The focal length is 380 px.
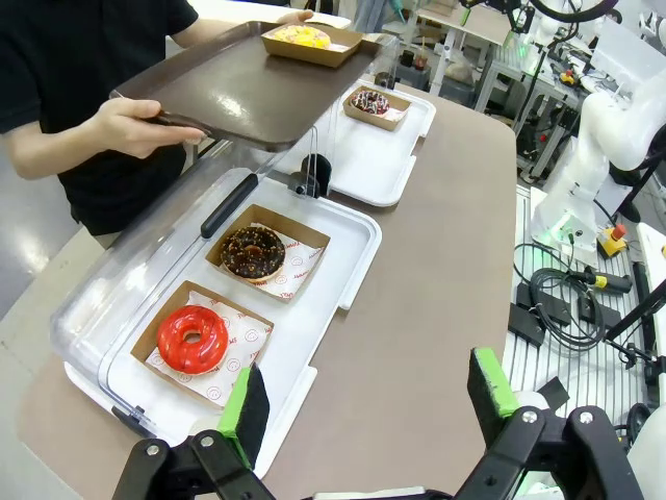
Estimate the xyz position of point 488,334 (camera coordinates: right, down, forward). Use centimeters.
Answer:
(24.1, 12.2, 54.1)

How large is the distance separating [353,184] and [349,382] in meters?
0.370

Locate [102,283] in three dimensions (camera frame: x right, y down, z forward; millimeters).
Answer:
(-217, 27, 310)

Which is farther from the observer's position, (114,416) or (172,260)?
(114,416)

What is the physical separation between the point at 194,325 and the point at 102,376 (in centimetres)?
17.8

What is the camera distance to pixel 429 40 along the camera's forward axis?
344.3cm

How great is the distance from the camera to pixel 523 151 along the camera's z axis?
2549 millimetres

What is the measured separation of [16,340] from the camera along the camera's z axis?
1231 millimetres

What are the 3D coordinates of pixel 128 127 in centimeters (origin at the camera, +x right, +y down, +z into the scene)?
(-22.7, -14.2, 36.0)

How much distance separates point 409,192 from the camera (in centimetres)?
71.6

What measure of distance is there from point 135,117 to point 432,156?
628 mm

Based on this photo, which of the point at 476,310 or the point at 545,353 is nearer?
the point at 476,310

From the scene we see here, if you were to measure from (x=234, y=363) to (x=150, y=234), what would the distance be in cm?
20.0

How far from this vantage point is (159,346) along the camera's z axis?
1.390 feet

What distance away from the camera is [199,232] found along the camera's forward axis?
340 mm

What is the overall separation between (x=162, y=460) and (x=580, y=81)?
2.805m

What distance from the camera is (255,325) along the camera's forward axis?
48.7 centimetres

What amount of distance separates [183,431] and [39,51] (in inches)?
21.61

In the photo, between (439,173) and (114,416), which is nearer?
(114,416)

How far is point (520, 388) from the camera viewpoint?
2.108ft

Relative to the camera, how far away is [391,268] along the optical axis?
1.953ft

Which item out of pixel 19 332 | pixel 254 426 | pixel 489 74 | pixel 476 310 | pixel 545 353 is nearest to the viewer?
pixel 254 426

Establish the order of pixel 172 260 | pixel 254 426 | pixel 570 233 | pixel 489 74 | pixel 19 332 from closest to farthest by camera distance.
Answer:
pixel 254 426 < pixel 172 260 < pixel 570 233 < pixel 19 332 < pixel 489 74
